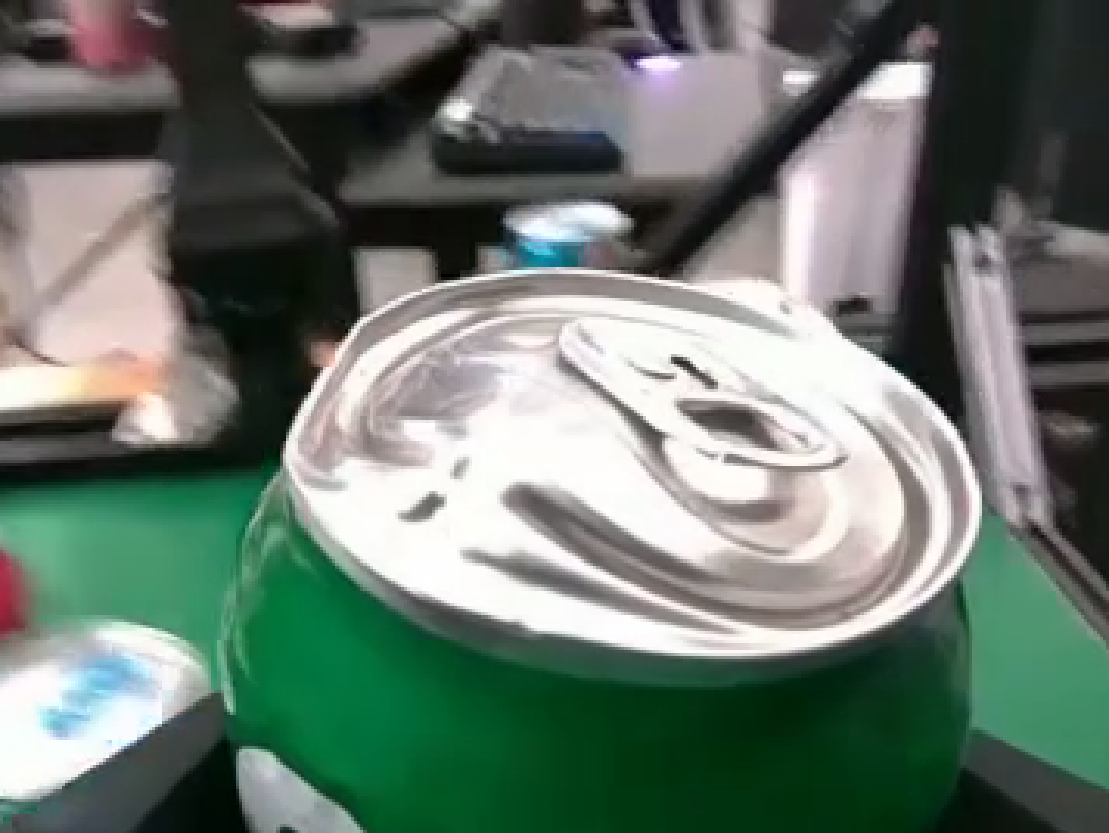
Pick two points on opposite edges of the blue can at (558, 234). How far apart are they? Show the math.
Actual span ≈ 5.5 cm
Edges: (507, 234), (629, 234)
Span in the image = 629 - 507 = 122 px
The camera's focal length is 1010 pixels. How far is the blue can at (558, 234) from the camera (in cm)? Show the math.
Depth = focal length * actual span / span in the image = 1010 * 5.5 / 122 = 45.5 cm
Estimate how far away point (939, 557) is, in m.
0.068
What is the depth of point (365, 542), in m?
0.064
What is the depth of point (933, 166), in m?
0.491
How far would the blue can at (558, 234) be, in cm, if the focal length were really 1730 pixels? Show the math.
Depth = focal length * actual span / span in the image = 1730 * 5.5 / 122 = 78.0 cm
